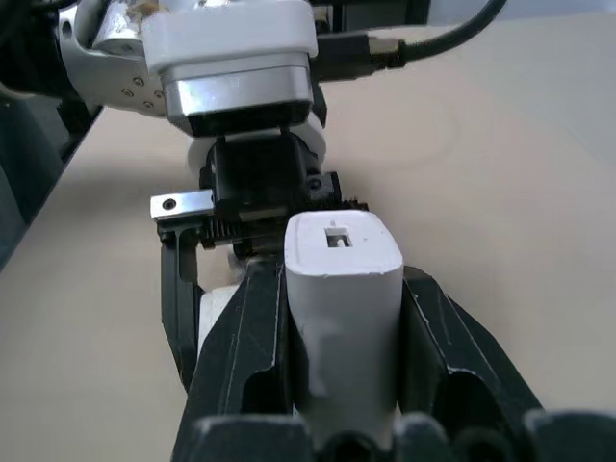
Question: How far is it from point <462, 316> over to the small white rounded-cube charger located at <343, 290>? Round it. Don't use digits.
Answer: two centimetres

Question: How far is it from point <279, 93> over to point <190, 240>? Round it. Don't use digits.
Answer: seven centimetres

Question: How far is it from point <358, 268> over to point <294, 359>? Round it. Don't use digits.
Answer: two centimetres

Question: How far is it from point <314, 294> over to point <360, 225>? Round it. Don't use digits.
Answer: two centimetres

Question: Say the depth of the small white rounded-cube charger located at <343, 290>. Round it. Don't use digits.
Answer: seven centimetres

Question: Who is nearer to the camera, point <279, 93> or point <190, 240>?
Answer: point <279, 93>

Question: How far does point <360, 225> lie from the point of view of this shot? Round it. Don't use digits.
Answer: eight centimetres

